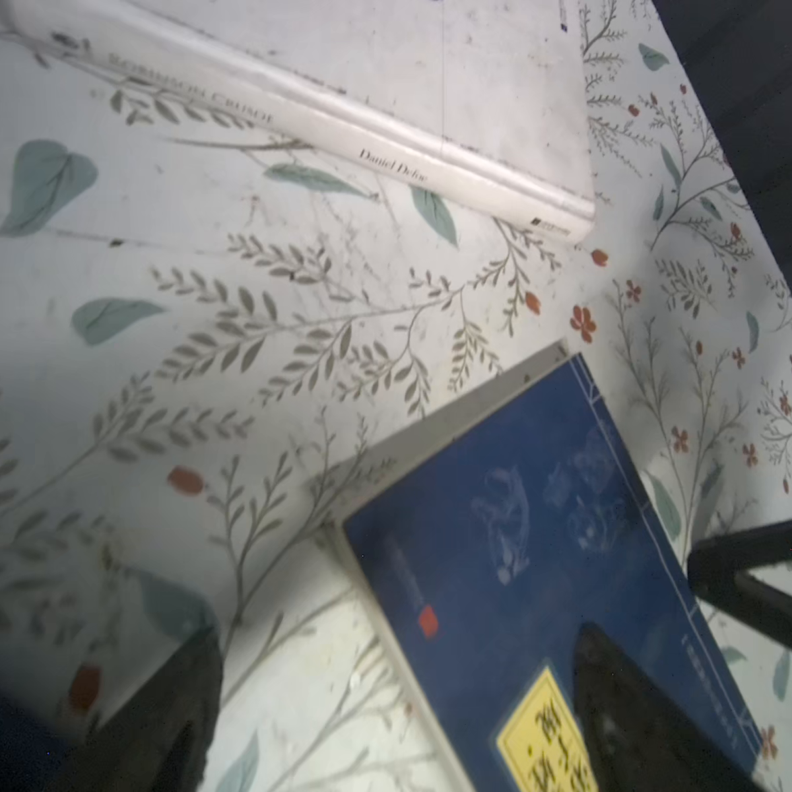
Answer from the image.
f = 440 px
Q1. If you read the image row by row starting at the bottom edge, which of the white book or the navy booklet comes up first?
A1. the navy booklet

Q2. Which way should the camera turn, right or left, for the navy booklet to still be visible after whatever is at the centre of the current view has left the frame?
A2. right

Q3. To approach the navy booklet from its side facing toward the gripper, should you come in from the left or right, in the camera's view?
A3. left

